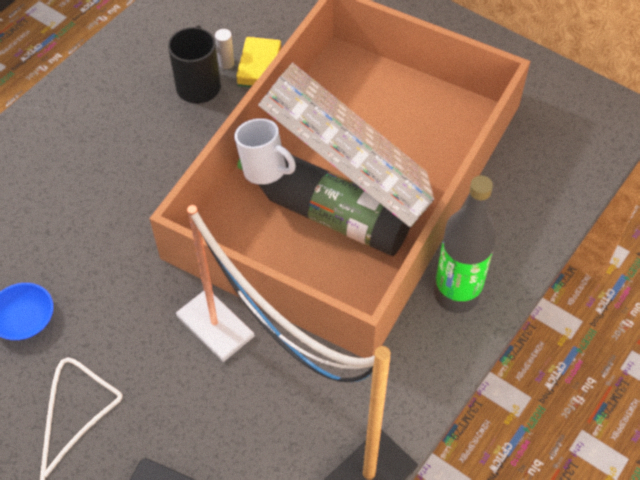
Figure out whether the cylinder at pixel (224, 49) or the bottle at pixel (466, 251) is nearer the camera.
I'd say the bottle.
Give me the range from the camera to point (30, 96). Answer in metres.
About 1.8 meters from the camera.
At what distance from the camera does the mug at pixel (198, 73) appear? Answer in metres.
1.8 meters, roughly.
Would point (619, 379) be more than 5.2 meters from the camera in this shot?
no
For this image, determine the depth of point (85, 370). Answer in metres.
It's about 1.5 meters away.
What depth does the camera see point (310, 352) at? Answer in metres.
1.6 meters from the camera.
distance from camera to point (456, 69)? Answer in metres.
It's about 1.8 meters away.
